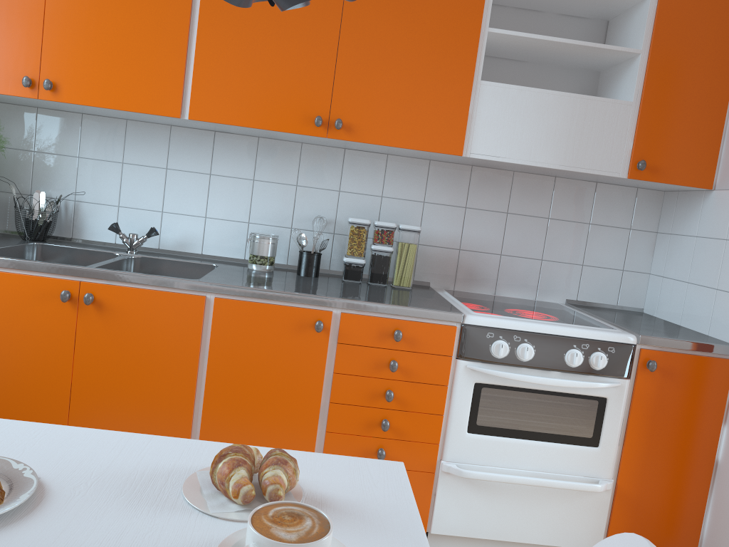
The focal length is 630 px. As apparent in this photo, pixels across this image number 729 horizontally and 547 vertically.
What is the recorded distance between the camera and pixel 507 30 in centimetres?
236

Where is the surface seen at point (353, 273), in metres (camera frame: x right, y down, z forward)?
(0.03, 0.03, 2.58)

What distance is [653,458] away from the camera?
2.22 m

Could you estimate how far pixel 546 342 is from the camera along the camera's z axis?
215 centimetres

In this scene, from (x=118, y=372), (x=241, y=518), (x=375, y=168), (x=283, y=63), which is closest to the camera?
(x=241, y=518)

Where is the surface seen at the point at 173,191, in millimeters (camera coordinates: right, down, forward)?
(-742, -321, 2718)

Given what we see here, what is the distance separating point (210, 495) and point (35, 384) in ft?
4.99

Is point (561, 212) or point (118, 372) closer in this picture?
point (118, 372)

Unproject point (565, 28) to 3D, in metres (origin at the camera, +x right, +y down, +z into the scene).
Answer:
(0.95, -1.02, 2.71)

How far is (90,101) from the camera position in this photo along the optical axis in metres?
2.32

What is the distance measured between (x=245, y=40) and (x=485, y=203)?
1215mm

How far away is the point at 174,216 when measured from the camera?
2730 mm

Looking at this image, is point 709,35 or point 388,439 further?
point 709,35

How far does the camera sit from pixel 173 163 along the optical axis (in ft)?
8.87

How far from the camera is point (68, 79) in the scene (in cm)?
231

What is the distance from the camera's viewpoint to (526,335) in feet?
7.06

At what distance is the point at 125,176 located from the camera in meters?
2.70

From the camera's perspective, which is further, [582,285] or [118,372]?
[582,285]

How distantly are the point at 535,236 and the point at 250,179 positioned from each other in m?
1.28

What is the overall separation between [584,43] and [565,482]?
5.26 feet

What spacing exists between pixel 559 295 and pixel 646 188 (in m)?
0.60

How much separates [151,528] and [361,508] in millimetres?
282

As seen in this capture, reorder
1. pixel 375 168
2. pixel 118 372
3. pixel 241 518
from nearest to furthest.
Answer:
pixel 241 518, pixel 118 372, pixel 375 168
